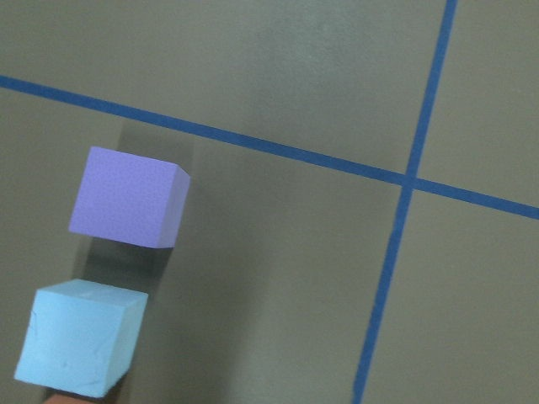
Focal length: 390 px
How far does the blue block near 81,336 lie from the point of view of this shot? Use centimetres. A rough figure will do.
around 26cm
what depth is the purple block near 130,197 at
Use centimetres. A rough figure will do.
around 27cm
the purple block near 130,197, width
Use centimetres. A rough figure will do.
around 8cm
